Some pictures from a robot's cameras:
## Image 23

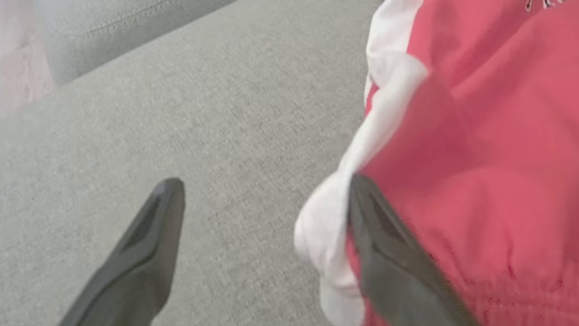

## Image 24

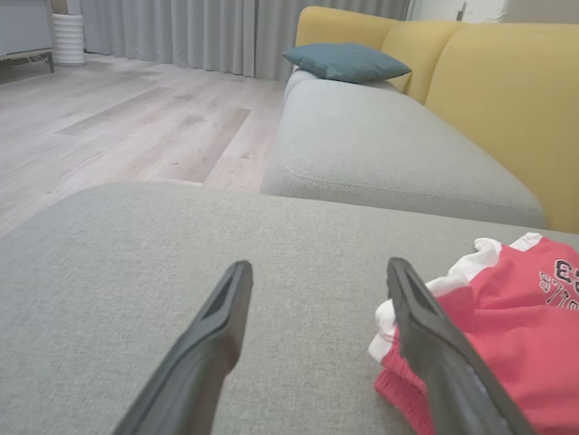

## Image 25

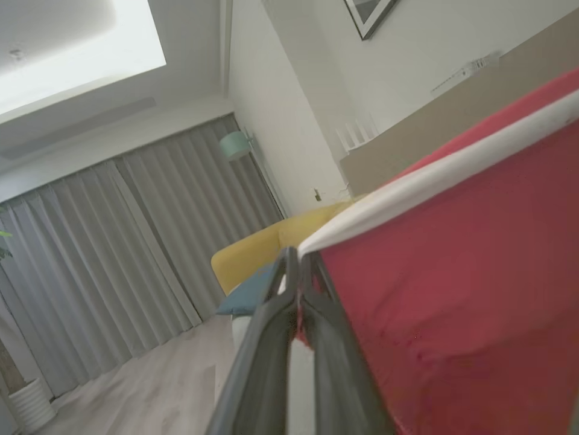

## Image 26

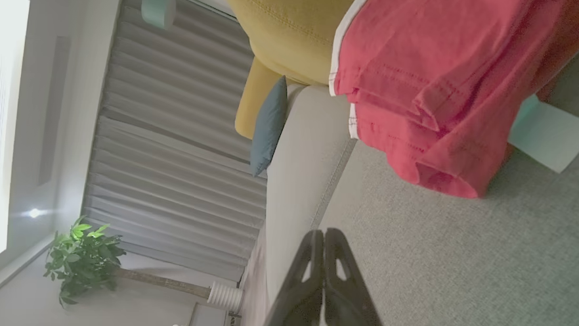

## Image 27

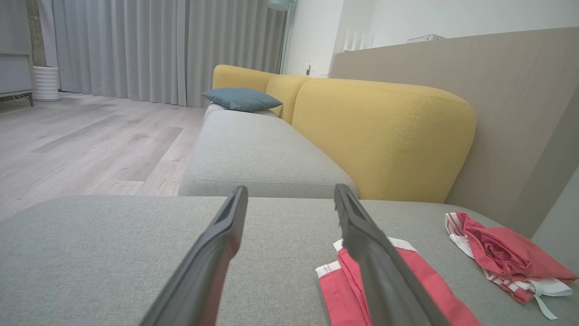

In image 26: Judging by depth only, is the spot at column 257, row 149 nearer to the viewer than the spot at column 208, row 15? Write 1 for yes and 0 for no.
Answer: 1
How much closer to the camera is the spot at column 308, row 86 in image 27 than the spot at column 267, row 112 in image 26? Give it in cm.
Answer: 42.1 centimeters
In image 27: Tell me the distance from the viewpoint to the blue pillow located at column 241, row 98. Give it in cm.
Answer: 164.8 centimeters
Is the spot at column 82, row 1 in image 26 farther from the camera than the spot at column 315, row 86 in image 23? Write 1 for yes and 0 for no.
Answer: 1
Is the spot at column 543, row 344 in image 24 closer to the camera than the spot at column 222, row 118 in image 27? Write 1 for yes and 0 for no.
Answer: 1
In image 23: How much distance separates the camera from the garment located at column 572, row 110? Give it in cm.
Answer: 13.9 centimeters
